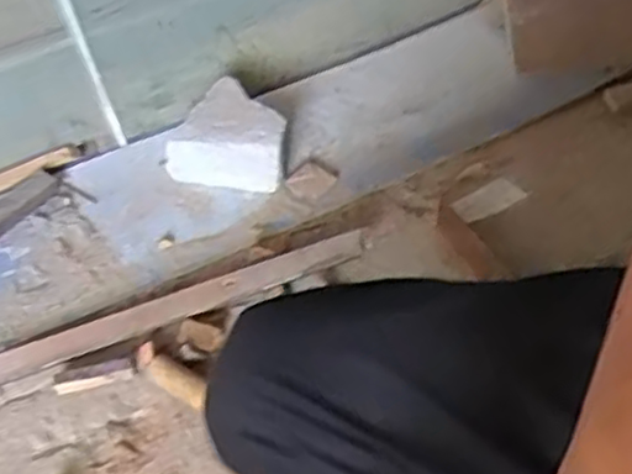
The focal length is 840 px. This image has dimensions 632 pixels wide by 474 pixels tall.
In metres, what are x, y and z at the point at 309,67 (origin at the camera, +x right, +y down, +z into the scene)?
(-0.010, -0.237, 1.170)

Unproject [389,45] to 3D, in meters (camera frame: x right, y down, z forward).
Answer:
(0.103, -0.273, 1.200)

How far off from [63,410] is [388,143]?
51.1 cm

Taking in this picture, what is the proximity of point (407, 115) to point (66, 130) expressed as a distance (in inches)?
17.26

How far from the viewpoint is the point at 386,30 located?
120.6cm

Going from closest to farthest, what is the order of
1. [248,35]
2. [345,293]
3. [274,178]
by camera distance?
1. [345,293]
2. [274,178]
3. [248,35]

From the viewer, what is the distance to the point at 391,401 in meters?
0.48

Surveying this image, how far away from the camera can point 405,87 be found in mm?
1134

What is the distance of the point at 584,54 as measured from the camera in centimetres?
112.0

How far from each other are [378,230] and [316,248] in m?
0.09

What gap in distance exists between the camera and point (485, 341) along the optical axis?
497 millimetres

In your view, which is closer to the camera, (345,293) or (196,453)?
(345,293)

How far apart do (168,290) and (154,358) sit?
95mm

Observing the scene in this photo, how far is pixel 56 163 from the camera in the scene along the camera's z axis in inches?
40.61

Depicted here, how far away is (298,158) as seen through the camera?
3.386ft

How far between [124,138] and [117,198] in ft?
0.35

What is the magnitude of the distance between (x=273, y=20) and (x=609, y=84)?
442mm

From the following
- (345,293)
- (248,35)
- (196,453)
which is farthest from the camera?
(248,35)

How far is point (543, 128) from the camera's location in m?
1.07

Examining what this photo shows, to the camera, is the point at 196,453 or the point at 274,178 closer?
the point at 196,453

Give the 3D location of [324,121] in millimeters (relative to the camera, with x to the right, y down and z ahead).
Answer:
(9, -149, 1081)

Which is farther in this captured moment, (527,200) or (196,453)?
(527,200)

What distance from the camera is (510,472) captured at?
0.47 metres
